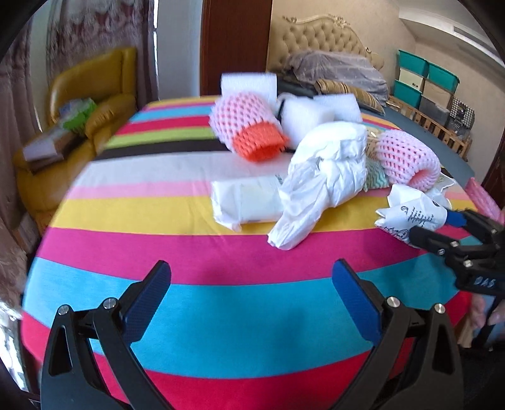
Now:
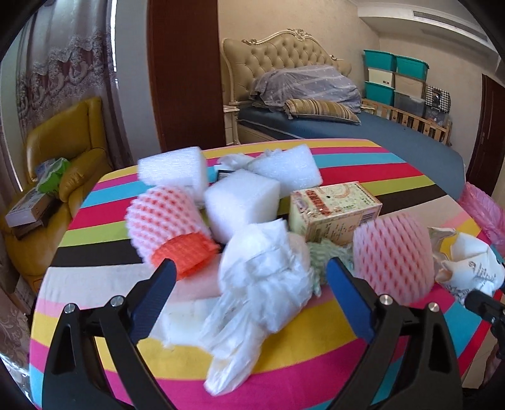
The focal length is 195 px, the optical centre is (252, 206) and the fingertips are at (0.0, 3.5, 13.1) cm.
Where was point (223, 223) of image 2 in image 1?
[294, 129]
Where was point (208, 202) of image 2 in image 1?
[282, 109]
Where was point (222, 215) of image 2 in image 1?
[295, 119]
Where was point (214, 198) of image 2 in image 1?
[289, 107]
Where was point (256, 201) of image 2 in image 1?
[322, 113]
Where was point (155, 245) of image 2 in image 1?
[238, 129]
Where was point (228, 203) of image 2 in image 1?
[302, 110]
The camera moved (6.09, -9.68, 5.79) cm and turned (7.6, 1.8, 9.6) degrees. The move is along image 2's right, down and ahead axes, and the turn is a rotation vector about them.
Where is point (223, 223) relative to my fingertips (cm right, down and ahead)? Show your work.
In image 1: (294, 129)
Lens distortion: too large to triangulate
Depth: about 19.1 cm
Right of the camera = (x - centre x) * depth / focal length = (223 - 252) * 19.1 / 195 = -2.8 cm
Down from the camera = (y - centre y) * depth / focal length = (223 - 206) * 19.1 / 195 = 1.7 cm
From the fingertips = (right, down, depth) - fingertips = (-2.8, 1.7, 19.1) - (0.0, 3.5, 13.1) = (-2.8, -1.8, 6.0) cm
If I closed now, would that point be between the fingertips? no
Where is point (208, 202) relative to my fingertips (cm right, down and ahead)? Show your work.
In image 1: (282, 109)
Lens distortion: too large to triangulate
Depth: about 19.0 cm
Right of the camera = (x - centre x) * depth / focal length = (208 - 252) * 19.0 / 195 = -4.3 cm
Down from the camera = (y - centre y) * depth / focal length = (202 - 206) * 19.0 / 195 = -0.4 cm
From the fingertips = (right, down, depth) - fingertips = (-4.3, -0.4, 19.0) - (0.0, 3.5, 13.1) = (-4.3, -3.9, 5.9) cm
If I closed now, would that point be between the fingertips? no
